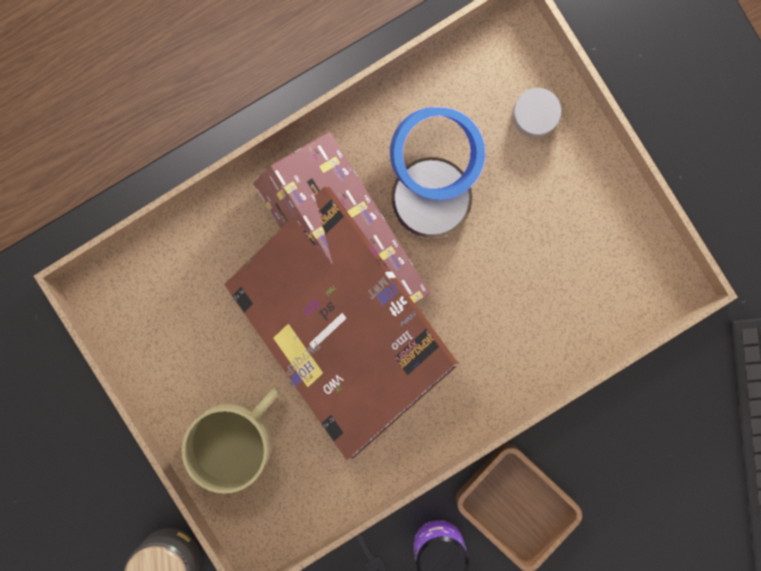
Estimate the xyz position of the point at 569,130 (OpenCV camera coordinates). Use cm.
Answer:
(20.0, -16.4, 202.5)

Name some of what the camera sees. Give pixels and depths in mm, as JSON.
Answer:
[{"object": "can", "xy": [439, 548], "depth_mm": 1895}]

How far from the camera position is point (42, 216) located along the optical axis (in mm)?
2794

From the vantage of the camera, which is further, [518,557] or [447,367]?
[518,557]

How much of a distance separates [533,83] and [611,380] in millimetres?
326

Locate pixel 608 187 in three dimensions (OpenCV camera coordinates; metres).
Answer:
(0.242, -0.104, 2.025)

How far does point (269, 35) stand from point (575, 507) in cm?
107.6

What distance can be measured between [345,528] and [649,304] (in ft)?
1.311

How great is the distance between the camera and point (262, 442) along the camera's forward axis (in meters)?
2.022

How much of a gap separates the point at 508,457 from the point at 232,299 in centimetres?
33.8

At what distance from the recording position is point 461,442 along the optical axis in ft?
6.647

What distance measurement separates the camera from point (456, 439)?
2.026 meters

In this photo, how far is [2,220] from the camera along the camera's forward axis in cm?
279.4

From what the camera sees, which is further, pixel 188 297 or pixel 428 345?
pixel 188 297

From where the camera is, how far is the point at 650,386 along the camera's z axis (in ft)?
6.656

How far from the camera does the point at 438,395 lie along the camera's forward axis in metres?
2.026

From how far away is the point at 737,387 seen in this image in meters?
2.018

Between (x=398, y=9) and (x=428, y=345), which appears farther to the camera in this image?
(x=398, y=9)
